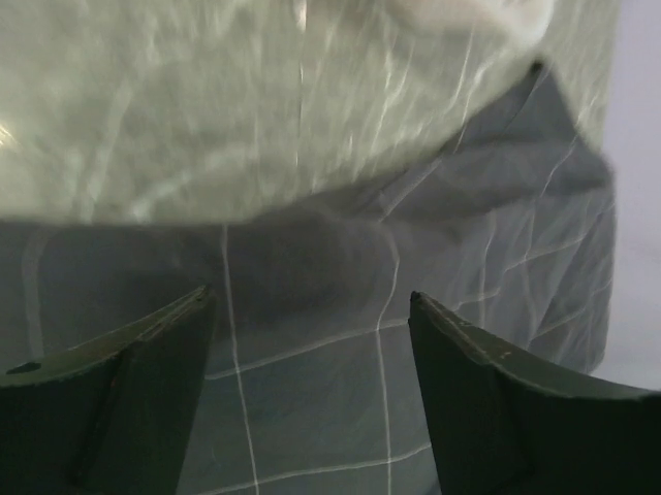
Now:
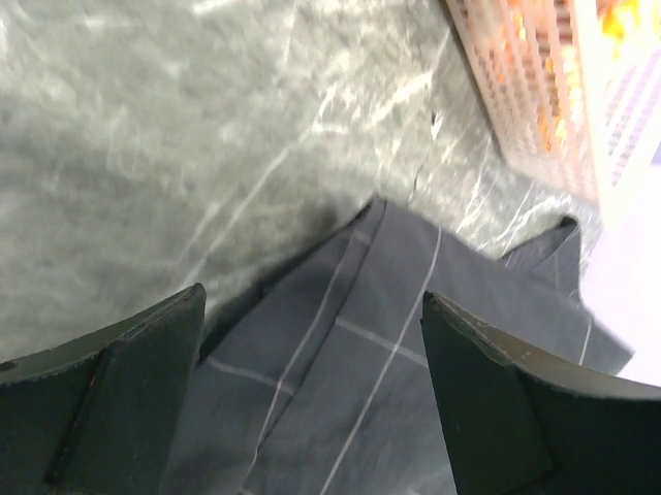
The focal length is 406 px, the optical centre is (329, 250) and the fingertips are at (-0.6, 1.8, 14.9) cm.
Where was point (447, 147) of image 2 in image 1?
[327, 33]
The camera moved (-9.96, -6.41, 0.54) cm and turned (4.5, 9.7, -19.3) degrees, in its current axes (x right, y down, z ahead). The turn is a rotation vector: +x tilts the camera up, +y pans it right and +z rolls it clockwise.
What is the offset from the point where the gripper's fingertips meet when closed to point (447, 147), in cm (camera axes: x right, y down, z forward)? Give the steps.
In image 1: (327, 33)
Lens distortion: small
With the camera's turn undone = (327, 33) rotated by (-4.5, -9.7, 19.3) degrees = (325, 72)
Parallax in x = 325 - 447 = -122 px
Pixels from centre = 325 - 329 = -4 px
Depth = (focal length * move right - pixels from centre * move ahead) / parallax = (406 * (-9.96) - (-4) * 0.54) / (-122) = (-4043.76 - (-2.16)) / (-122) = -4041.6 / (-122) = 33.1 cm
Right of the camera = (x - centre x) * depth / focal length = (447 - 329) * 33.1 / 406 = 9.6 cm
Down from the camera = (y - centre y) * depth / focal length = (147 - 250) * 33.1 / 406 = -8.4 cm
Offset = (right, down, depth) - fingertips = (9.6, -8.4, 33.1) - (-0.6, 1.8, 14.9) = (10.2, -10.2, 18.2) cm
If I closed now, would that point be between the fingertips? no
